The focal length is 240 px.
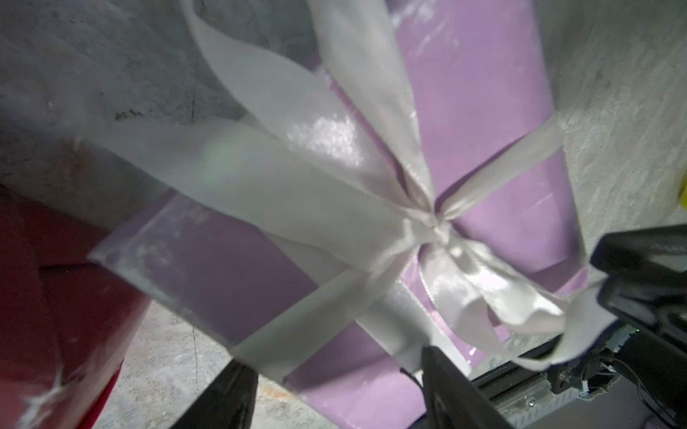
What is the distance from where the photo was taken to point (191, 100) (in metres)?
0.12

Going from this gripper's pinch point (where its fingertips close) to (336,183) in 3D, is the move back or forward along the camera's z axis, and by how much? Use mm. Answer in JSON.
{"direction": "back", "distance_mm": 29}

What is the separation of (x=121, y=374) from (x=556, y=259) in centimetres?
25.0

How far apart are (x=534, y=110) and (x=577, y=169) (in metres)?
0.18

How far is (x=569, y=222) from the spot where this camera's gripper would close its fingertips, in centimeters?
10.8

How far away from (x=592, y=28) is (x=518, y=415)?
0.37 meters

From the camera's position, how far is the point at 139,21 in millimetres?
106

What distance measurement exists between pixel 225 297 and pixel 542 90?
11.5 cm

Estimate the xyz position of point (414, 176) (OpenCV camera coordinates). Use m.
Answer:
(0.023, -0.012, 0.072)

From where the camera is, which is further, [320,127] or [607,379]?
[607,379]

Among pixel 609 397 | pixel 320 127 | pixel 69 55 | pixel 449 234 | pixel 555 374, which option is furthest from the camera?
pixel 609 397

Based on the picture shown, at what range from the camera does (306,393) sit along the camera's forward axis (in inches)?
3.58

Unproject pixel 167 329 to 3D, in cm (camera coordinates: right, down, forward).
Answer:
(-10.9, 6.5, 15.2)

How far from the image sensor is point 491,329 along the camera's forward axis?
10.2 centimetres

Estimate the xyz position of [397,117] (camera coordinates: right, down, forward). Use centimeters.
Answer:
(1.6, -2.6, 6.6)

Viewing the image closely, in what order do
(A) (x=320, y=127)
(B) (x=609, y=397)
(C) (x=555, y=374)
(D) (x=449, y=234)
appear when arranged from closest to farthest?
(A) (x=320, y=127), (D) (x=449, y=234), (C) (x=555, y=374), (B) (x=609, y=397)

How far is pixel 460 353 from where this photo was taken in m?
0.11

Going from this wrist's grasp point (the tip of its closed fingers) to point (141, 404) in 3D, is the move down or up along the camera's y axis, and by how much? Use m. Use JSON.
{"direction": "down", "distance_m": 0.068}

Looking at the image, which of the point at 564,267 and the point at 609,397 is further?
the point at 609,397

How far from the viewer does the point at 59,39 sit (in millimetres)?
102

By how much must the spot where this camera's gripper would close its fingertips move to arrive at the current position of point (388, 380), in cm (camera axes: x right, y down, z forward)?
(2.0, 1.3, 0.5)

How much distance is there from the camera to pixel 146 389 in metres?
0.16

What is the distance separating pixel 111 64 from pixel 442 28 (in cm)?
13.8

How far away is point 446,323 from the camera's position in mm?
98

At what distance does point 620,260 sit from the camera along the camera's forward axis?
10.1 cm

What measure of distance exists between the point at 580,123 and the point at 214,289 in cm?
27.0

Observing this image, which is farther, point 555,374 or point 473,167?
point 555,374
